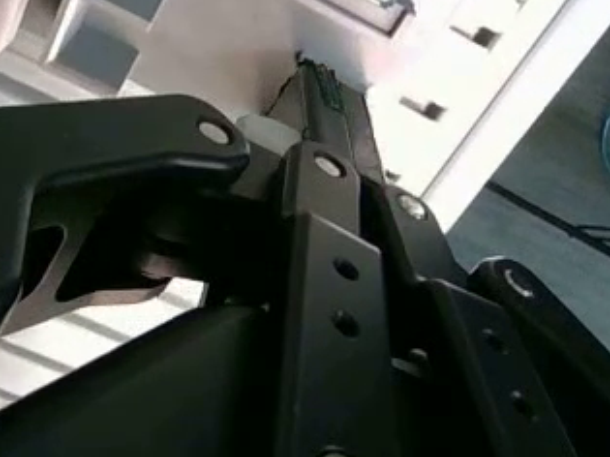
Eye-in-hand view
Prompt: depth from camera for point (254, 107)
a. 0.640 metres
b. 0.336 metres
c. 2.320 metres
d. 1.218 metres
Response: b

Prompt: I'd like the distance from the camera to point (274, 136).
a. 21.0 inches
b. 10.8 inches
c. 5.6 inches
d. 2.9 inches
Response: c

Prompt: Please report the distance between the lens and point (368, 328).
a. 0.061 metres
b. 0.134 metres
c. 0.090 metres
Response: c

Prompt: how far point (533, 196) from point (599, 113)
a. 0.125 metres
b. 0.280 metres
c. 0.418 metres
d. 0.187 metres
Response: d

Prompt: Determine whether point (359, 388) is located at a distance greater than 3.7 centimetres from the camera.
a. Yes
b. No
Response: a

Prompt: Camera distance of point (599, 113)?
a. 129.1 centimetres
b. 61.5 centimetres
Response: a

